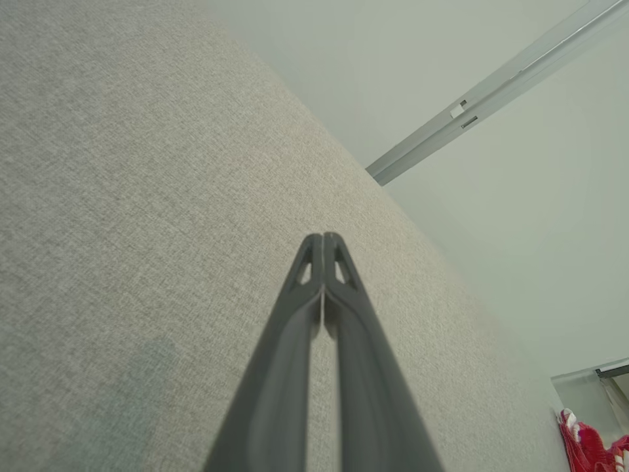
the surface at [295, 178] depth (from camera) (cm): 28.0
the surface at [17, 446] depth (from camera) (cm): 10.4
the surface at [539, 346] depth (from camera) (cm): 104.7
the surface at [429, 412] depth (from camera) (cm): 25.5
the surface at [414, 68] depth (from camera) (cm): 61.8
